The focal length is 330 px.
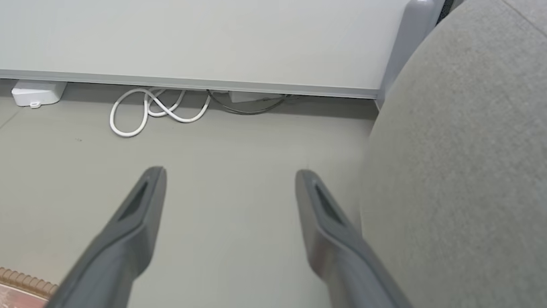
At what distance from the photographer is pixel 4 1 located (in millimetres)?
513

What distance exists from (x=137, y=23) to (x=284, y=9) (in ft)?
0.823

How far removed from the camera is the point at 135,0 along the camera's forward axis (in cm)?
51.6

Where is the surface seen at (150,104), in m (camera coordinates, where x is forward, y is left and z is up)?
(0.678, 0.264, 0.106)

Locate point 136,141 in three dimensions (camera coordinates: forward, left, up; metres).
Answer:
(0.593, 0.260, 0.024)

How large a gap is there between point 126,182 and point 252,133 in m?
0.249

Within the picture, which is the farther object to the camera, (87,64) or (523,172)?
(87,64)

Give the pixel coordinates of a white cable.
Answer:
(146, 111)

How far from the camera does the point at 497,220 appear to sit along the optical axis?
154 mm

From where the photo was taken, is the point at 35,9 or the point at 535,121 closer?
the point at 535,121

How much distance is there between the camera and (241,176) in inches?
21.74

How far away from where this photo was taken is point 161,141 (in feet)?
1.966

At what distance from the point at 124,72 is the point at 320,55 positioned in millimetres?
366

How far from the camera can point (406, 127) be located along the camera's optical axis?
0.271 meters

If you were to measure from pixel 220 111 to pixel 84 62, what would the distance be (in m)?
0.280

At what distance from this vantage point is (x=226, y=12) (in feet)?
1.742

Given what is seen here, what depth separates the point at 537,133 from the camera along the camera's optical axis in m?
0.153

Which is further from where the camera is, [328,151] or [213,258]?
[328,151]
